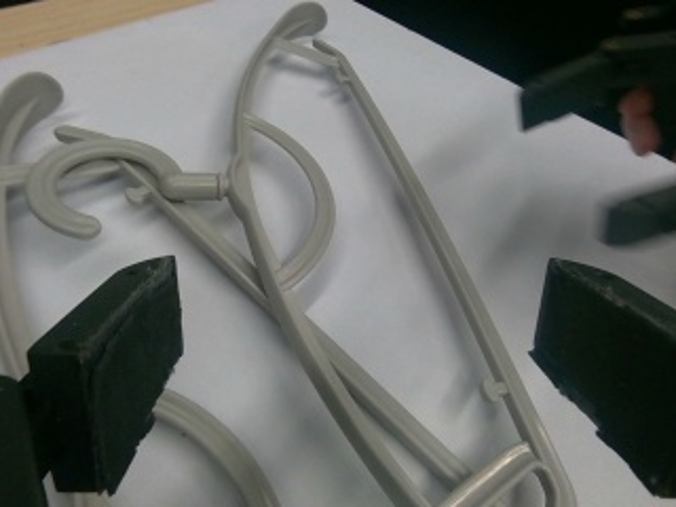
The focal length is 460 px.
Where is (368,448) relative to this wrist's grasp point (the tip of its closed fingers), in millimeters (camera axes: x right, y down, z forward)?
(6, 60, 46)

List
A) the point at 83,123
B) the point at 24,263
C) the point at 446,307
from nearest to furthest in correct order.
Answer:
the point at 24,263 → the point at 446,307 → the point at 83,123

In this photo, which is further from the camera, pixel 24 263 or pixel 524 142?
pixel 524 142

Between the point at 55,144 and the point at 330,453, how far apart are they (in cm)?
21.1

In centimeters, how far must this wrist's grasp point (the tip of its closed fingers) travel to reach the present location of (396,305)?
11.4

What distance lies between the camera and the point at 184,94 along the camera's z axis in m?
0.295

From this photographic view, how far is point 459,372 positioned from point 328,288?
0.071 m

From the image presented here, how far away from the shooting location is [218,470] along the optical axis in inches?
6.09

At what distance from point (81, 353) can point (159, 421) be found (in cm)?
11.2

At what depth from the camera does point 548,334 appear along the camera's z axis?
93 mm

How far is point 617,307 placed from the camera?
0.254ft

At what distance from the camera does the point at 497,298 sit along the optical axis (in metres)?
0.243

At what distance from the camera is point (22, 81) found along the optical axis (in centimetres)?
22.4

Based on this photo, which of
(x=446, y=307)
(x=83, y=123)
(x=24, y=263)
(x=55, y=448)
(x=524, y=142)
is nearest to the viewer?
(x=55, y=448)

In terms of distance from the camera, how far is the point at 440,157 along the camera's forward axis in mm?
314

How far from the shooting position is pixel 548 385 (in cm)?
21.5

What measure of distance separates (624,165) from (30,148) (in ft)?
1.323

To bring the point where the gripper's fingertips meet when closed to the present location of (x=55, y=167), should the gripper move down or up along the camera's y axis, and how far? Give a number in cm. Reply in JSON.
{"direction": "up", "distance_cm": 4.7}

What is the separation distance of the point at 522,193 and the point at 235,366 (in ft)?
0.732

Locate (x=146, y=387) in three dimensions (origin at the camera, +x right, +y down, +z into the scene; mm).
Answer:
(-34, 24, 80)

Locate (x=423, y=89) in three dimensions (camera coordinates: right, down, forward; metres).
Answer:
(0.068, -0.131, 0.369)

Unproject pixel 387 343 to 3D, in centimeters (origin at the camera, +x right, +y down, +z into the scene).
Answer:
(2.2, 4.1, 20.8)

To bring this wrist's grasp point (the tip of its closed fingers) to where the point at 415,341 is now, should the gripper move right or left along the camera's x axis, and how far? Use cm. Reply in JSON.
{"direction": "right", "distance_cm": 3.0}

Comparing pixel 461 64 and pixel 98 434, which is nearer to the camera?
pixel 98 434

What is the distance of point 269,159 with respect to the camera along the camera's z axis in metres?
0.272

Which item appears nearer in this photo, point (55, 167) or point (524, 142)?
point (55, 167)

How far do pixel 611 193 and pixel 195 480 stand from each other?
0.326 m
